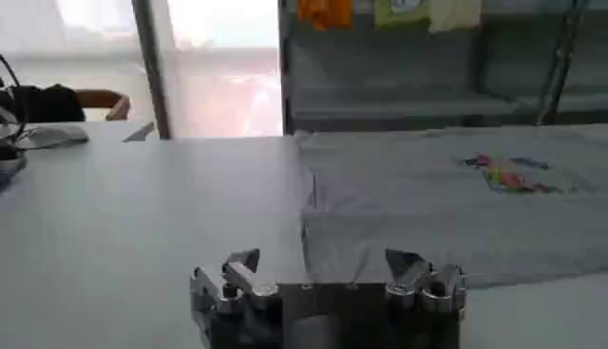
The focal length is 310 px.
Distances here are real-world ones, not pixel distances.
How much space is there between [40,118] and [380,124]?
159.3 centimetres

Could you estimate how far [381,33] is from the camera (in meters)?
1.433

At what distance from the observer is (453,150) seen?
56.6 centimetres

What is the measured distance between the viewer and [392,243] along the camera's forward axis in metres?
0.314

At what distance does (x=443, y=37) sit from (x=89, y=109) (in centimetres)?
183.2

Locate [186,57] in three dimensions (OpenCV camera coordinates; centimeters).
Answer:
(-62.4, -64.0, 164.5)

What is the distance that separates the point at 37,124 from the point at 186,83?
3.125ft

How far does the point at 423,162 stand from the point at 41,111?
5.552 ft

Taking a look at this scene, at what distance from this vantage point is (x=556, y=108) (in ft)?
3.744

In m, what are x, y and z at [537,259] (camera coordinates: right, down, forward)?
(0.216, 0.075, 0.289)

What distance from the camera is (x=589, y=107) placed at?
4.162 feet

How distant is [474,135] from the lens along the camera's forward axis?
654 mm

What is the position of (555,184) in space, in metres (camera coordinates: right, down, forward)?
(0.349, 0.008, 0.433)

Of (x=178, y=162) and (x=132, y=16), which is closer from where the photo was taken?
(x=178, y=162)

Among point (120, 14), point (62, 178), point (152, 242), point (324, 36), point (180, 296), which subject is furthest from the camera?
point (120, 14)

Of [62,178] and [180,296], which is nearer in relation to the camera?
[180,296]

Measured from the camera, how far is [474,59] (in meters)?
1.494

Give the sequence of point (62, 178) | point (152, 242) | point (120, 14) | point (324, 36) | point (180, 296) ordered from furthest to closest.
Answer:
point (120, 14)
point (324, 36)
point (62, 178)
point (152, 242)
point (180, 296)

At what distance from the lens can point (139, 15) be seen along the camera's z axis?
155.8cm

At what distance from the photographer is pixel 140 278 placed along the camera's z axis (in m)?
0.278

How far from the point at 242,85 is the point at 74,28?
35.04 inches

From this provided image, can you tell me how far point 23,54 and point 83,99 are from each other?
42.4 cm

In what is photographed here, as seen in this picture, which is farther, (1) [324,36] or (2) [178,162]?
(1) [324,36]
